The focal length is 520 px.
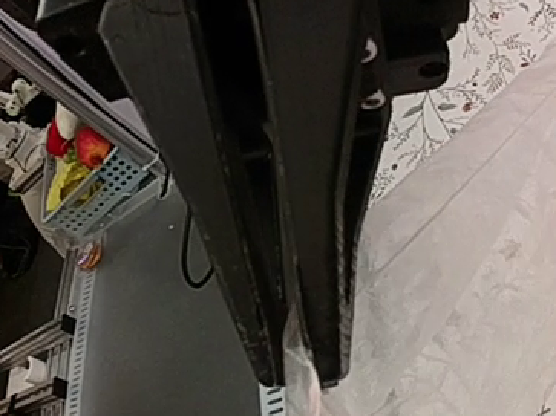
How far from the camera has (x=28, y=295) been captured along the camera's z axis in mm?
2791

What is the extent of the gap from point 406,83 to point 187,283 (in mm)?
568

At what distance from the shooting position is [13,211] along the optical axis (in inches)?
135.57

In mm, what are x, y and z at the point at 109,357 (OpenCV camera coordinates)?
(-240, 212, 698)

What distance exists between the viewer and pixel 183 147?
0.091 meters

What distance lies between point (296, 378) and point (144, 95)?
0.058 metres

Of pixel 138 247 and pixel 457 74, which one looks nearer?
pixel 457 74

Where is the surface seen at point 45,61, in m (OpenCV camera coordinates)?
(-0.345, -0.212, 0.698)

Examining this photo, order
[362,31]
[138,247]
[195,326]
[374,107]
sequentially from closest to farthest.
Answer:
[362,31] < [374,107] < [195,326] < [138,247]

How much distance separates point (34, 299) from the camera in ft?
8.861

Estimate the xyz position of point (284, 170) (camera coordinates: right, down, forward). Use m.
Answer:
(0.001, -0.006, 0.088)

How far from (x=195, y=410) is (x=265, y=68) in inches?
20.87

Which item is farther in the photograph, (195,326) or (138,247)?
(138,247)

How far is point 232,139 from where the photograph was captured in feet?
0.302

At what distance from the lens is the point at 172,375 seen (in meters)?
0.597

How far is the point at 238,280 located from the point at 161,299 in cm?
62.4

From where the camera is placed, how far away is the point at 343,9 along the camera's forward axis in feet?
0.279

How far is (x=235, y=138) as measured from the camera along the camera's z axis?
0.094m

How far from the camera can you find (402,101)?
23.22 inches

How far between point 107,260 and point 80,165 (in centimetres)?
17.4

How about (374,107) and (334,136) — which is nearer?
(334,136)

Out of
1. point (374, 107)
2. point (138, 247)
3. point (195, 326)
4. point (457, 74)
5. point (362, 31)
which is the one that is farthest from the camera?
point (138, 247)

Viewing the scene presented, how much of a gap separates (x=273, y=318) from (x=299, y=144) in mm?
31
